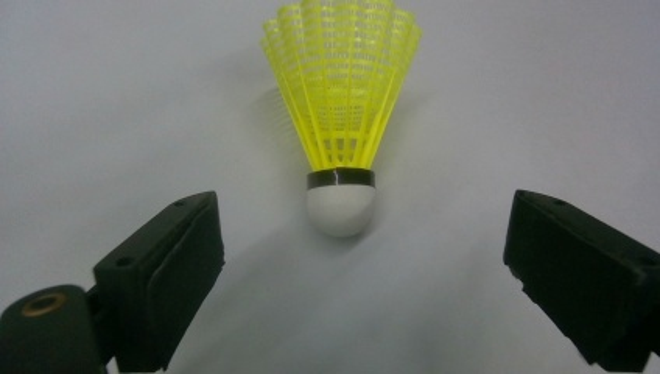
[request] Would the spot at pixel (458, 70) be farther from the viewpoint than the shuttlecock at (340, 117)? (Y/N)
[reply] Y
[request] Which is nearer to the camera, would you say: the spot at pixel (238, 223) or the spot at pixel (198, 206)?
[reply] the spot at pixel (198, 206)
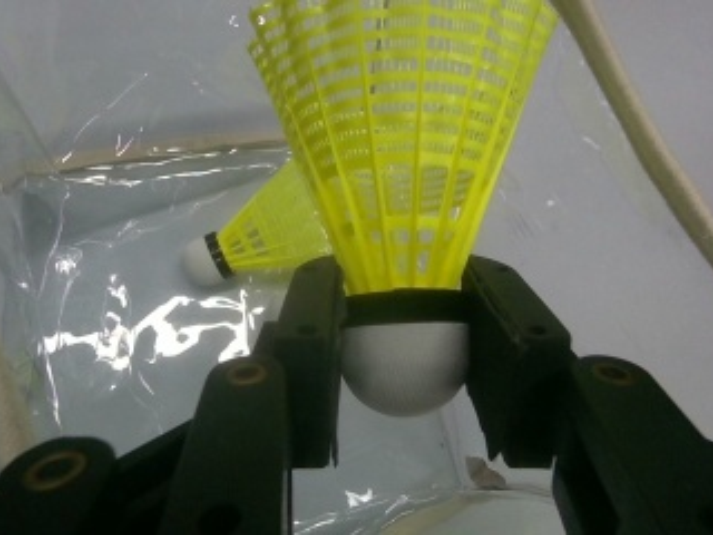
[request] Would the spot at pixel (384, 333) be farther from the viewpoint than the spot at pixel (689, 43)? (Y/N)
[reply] N
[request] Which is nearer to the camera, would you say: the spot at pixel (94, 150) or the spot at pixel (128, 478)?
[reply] the spot at pixel (128, 478)
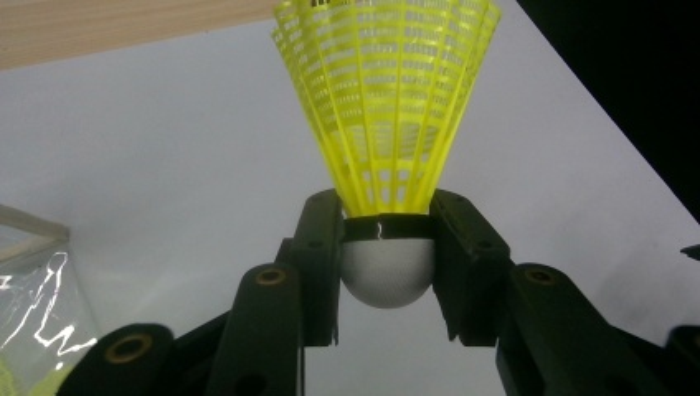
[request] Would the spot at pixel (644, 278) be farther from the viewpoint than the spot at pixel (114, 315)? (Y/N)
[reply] Y
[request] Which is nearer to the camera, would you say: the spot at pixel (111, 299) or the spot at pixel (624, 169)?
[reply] the spot at pixel (111, 299)
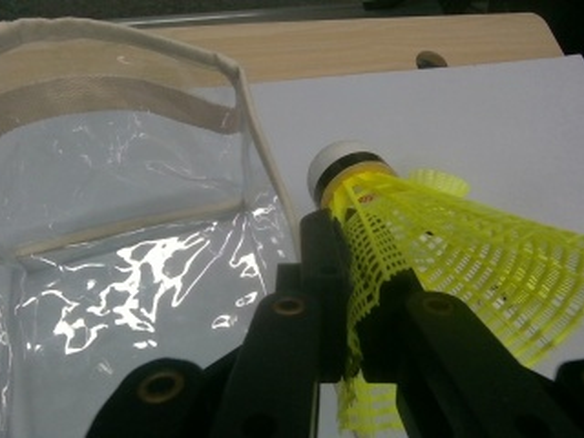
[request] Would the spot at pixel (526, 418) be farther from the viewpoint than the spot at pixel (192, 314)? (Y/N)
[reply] N
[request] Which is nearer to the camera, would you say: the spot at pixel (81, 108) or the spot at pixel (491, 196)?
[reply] the spot at pixel (81, 108)
